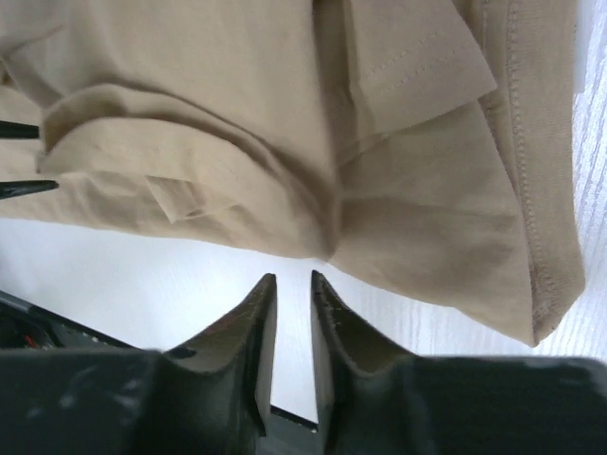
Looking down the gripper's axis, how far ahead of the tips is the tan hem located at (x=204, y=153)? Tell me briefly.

Approximately 2.1 inches.

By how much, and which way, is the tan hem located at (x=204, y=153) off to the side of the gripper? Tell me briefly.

I'd say 1.6 inches to the left.

